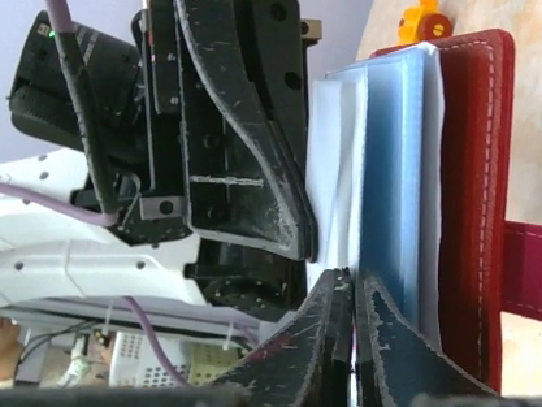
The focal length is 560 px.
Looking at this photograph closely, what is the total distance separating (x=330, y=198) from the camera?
0.555 ft

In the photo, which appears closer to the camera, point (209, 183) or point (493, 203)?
point (493, 203)

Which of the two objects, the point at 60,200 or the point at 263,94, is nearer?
the point at 263,94

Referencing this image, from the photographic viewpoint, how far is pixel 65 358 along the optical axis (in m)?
0.840

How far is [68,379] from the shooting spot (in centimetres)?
85.0

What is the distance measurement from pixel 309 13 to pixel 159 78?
54.6cm

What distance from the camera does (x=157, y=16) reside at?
0.237 m

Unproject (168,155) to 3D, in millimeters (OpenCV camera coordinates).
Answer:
(-44, -21, 257)

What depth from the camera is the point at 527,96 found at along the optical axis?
0.333 m

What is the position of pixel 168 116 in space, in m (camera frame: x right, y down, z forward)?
(-0.043, -0.037, 0.252)

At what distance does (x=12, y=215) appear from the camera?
415mm

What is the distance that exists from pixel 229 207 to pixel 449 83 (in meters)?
0.115

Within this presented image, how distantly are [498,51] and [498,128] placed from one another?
18 millimetres

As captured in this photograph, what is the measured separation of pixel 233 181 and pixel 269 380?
0.154 meters

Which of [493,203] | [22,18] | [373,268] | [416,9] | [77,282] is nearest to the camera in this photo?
[493,203]

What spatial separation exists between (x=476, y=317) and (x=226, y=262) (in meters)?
0.348

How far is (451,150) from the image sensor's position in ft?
0.458

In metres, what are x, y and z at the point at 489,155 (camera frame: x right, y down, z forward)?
(0.052, -0.012, 0.128)

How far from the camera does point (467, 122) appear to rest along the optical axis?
134mm

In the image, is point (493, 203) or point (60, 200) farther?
point (60, 200)

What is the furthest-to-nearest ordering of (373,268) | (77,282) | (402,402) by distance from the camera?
1. (77,282)
2. (373,268)
3. (402,402)

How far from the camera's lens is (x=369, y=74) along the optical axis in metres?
0.150

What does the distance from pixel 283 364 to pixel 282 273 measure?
39.5 cm
